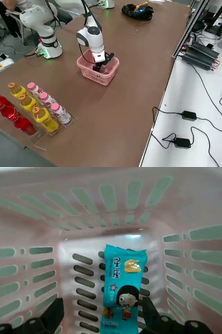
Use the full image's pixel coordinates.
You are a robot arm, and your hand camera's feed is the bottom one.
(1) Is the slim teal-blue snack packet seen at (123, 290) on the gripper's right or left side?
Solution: Right
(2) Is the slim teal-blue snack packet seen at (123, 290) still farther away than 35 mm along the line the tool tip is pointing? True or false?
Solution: False
